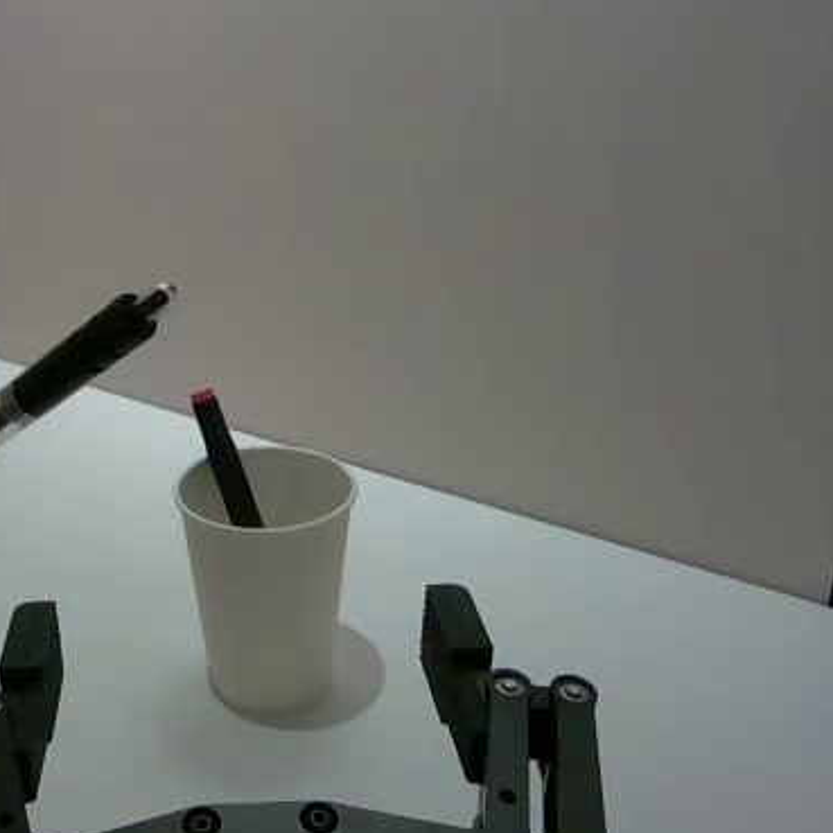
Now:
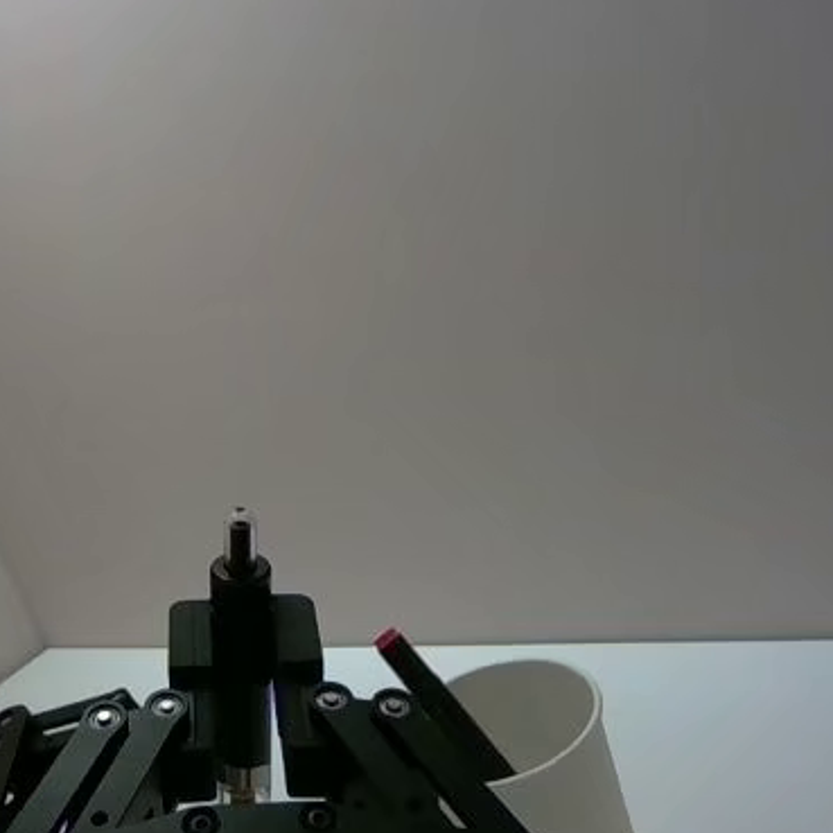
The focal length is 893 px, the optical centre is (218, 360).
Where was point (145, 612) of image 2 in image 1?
[1, 322]
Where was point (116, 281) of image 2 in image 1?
out of view
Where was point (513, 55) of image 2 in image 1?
out of view
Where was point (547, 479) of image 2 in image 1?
[396, 320]
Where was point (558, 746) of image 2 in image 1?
[305, 518]
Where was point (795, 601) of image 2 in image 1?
[549, 485]
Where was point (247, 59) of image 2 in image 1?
out of view
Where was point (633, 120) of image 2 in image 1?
[603, 17]
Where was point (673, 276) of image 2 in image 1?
[574, 177]
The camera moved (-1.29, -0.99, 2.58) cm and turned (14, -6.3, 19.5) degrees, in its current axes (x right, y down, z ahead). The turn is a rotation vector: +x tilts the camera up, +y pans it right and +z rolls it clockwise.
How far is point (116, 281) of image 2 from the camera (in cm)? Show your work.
Same point in image 1: out of view, so can't triangulate
Depth by eye ≈ 75.2 cm
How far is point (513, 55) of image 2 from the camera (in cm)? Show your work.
Same point in image 1: out of view, so can't triangulate
Depth by eye ≈ 50.6 cm
